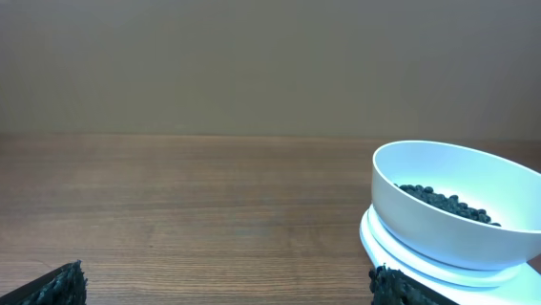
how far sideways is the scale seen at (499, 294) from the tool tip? 0.235 m right
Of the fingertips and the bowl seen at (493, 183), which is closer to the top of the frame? the bowl seen at (493, 183)
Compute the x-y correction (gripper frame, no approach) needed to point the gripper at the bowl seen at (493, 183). 0.285 m right / 0.087 m down
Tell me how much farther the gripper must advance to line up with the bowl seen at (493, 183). about 0.230 m
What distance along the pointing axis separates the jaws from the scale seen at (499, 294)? about 0.128 m
